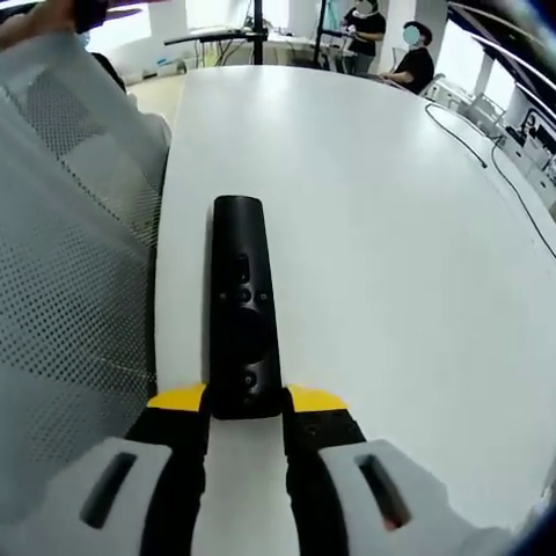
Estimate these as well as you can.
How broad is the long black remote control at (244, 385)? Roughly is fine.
About 0.03 m

